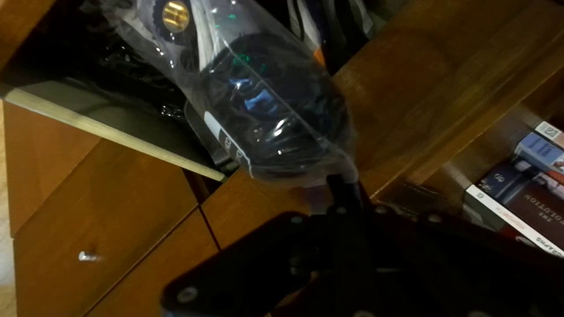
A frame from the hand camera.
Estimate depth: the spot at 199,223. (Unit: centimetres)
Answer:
~35.2 cm.
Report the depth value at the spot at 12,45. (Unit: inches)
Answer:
~6.8 in.
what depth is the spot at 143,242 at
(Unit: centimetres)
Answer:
~38.7 cm.
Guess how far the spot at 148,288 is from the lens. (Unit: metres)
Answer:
~0.360 m.
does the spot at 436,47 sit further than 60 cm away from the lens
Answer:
Nope.
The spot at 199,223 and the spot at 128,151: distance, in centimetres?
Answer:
~18.6 cm.
